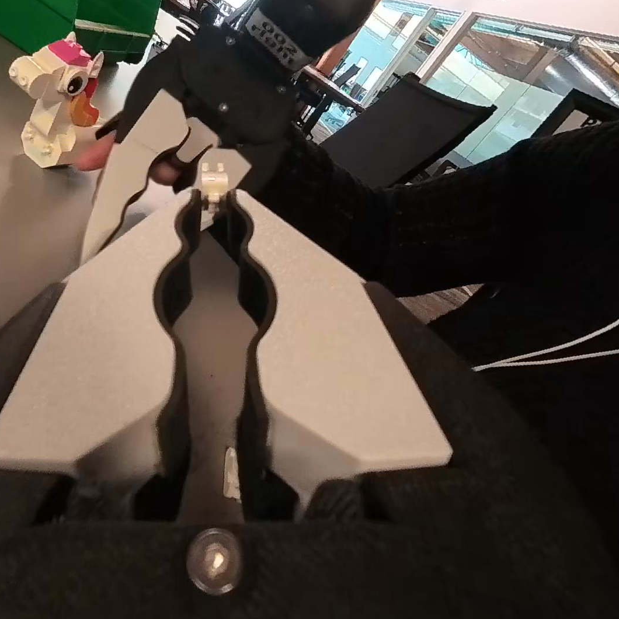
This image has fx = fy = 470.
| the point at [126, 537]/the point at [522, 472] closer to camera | The point at [126, 537] |
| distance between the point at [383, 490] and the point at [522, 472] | 19mm |
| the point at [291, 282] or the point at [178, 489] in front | The point at [291, 282] |
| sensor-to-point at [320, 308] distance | 92mm |
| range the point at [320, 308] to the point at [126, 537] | 52mm |
